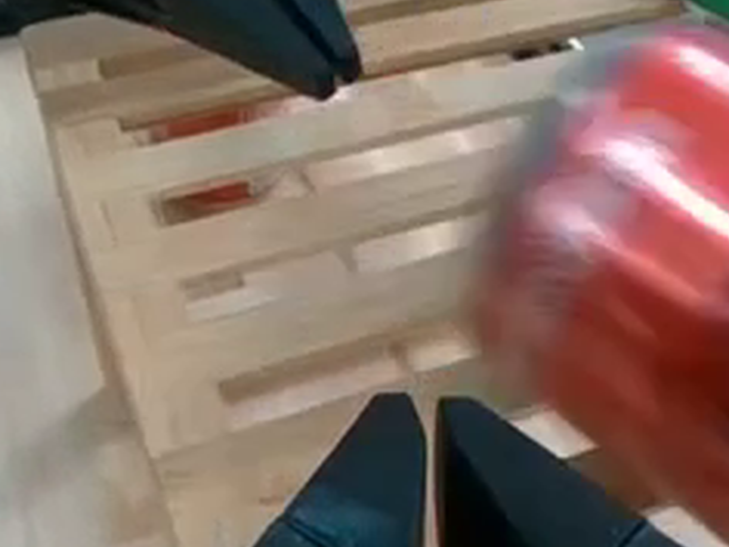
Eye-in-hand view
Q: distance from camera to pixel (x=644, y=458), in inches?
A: about 5.9 inches
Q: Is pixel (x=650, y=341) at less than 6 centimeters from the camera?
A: no
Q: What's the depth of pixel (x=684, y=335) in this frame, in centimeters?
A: about 13.8 centimeters
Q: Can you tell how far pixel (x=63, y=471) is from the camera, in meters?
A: about 0.365 meters
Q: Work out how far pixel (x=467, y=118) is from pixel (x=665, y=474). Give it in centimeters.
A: about 12.6 centimeters
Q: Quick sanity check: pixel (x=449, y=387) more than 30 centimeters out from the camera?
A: no
